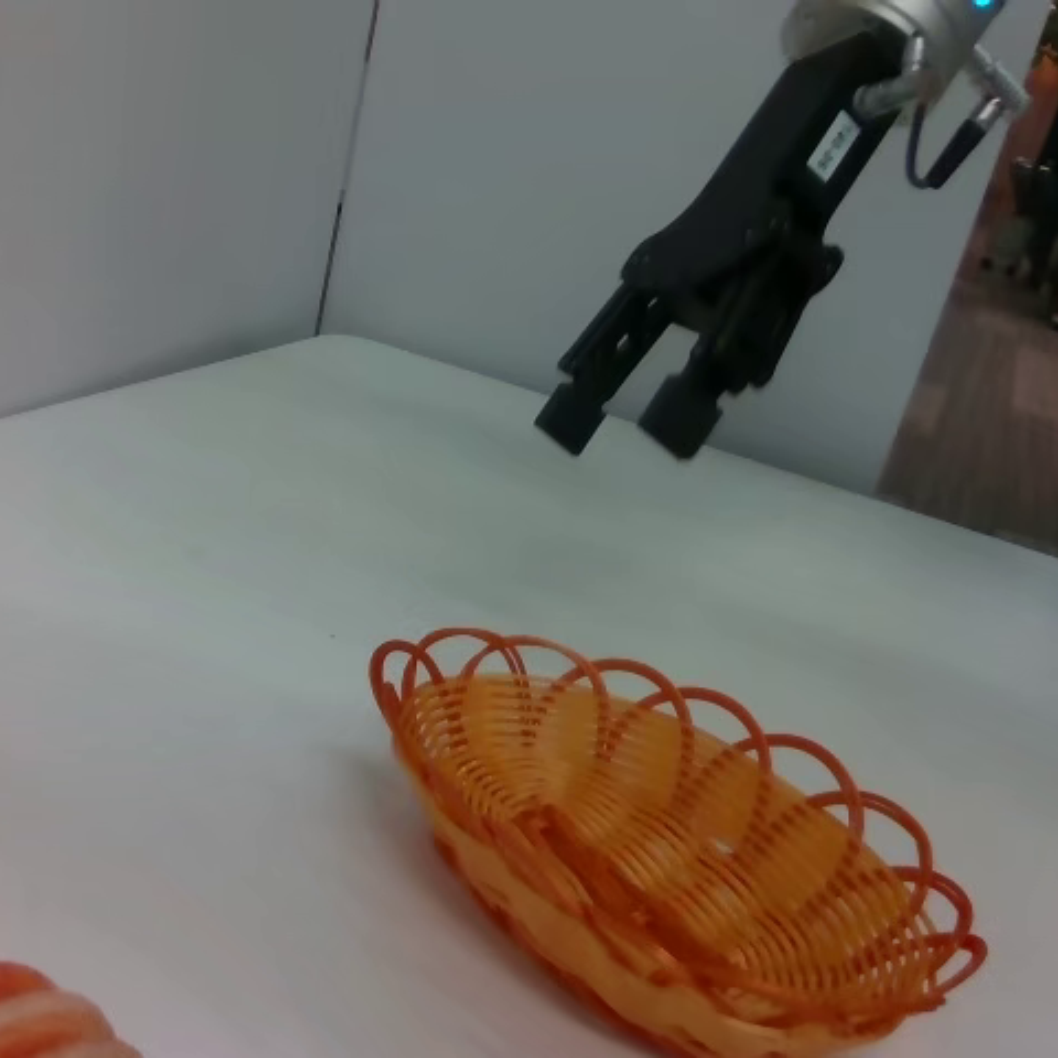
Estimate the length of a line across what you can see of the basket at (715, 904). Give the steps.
Real span ≈ 17.0 cm
Opposite edges: (373, 683), (931, 1009)
Apparent span = sqrt((931 - 373)^2 + (1009 - 683)^2) = 646 px
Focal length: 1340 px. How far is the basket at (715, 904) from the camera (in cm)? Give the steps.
Depth = focal length * real span / apparent span = 1340 * 17.0 / 646 = 35.3 cm
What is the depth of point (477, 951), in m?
0.344
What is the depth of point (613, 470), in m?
0.762
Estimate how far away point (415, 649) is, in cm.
41.0
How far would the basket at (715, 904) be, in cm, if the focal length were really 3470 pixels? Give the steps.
Depth = focal length * real span / apparent span = 3470 * 17.0 / 646 = 91.3 cm
